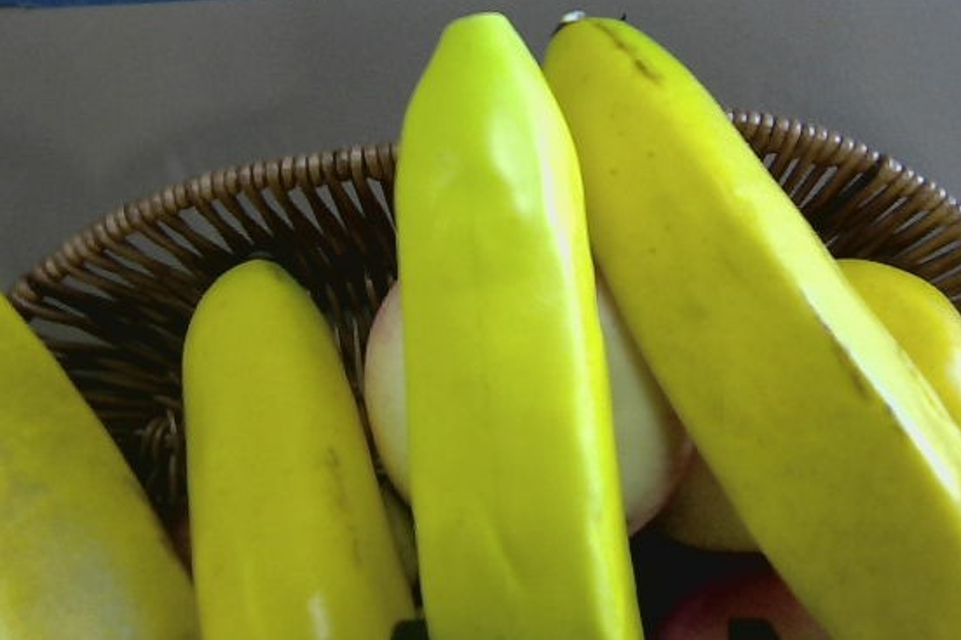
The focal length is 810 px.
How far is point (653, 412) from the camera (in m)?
0.16
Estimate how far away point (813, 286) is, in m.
0.14
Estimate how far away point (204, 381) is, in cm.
17.6
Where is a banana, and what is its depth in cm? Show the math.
Position in the image: (845, 466)
Edge pixels: (685, 422), (859, 296)
Span in the image = √((859 - 685)² + (422 - 296)²) = 215 px
Real span ≈ 3.9 cm
Depth = focal length × real span / span in the image = 810 × 3.9 / 215 = 14.7 cm
